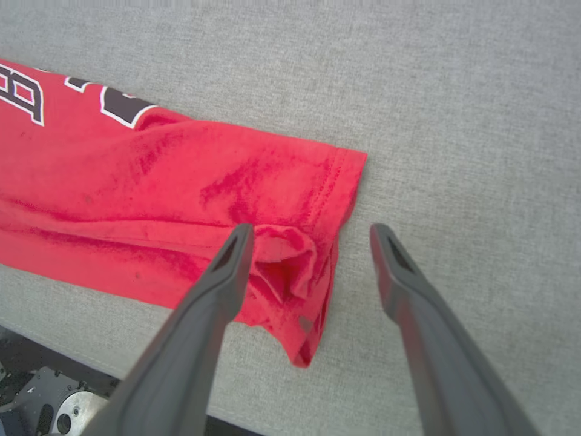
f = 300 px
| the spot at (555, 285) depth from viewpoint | 148 mm |
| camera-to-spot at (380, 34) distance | 182 mm |
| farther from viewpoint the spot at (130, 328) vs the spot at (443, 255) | the spot at (130, 328) |
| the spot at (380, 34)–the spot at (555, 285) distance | 179 mm |
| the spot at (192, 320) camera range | 71 mm |
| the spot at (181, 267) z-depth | 179 mm |
